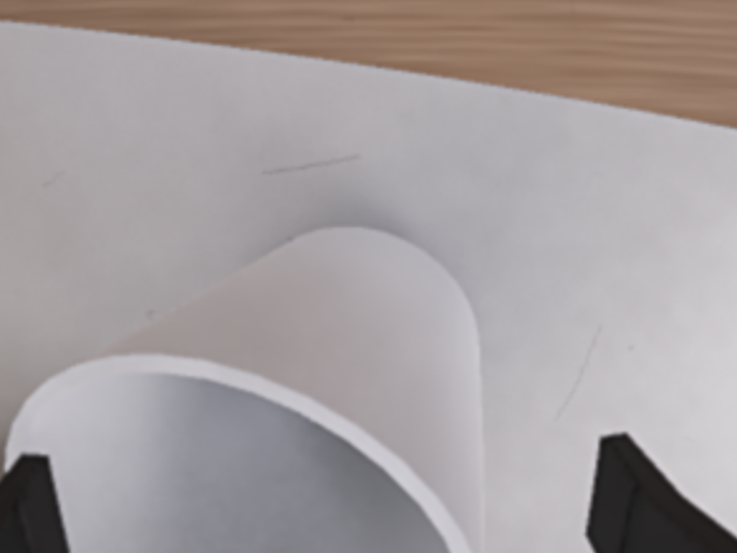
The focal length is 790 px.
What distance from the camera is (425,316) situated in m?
0.160

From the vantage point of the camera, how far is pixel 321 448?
21.4 cm

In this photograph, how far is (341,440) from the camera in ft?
0.713

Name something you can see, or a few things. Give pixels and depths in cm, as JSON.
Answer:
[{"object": "cup", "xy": [273, 503], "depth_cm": 19.6}]

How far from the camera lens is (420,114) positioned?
0.594ft

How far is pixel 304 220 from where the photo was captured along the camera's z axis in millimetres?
200
